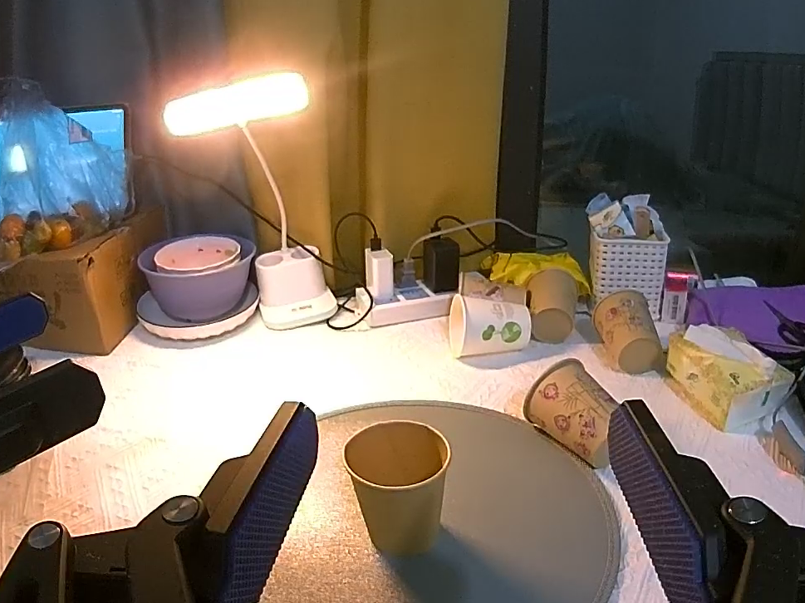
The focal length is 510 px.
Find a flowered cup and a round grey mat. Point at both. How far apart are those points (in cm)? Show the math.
Flowered cup: pixel (569, 409), depth ≈ 40.9 cm
Round grey mat: pixel (536, 525), depth ≈ 35.0 cm
Gap in the image plane ≈ 8.4 cm
Depth gap = 40.9 - 35.0 = 5.9 cm
Straight-line distance = sqrt(gap in the image plane^2 + depth gap^2) = sqrt(8.4^2 + 5.9^2) = 10.3 cm
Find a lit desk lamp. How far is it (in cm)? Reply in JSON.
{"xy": [237, 105], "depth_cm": 46.9}
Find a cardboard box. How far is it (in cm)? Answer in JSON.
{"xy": [79, 284], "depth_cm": 47.1}
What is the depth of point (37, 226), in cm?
45.7
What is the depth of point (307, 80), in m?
0.59
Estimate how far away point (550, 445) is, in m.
0.43
